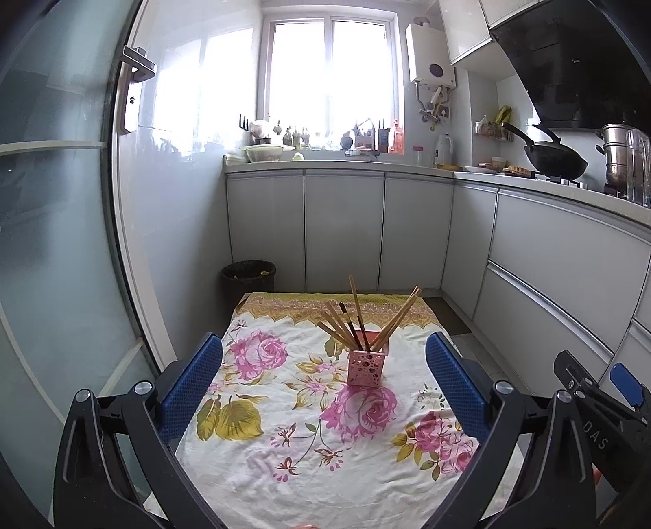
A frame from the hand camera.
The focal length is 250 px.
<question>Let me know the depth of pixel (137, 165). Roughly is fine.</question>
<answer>19 inches from the camera.</answer>
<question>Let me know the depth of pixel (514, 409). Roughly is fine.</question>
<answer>2 inches from the camera.</answer>
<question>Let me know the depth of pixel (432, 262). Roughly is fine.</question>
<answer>54 inches from the camera.</answer>
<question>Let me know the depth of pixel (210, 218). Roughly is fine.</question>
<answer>40 inches from the camera.</answer>
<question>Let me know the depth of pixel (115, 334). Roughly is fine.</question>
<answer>12 inches from the camera.</answer>
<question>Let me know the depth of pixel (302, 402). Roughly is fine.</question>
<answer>17 inches from the camera.</answer>
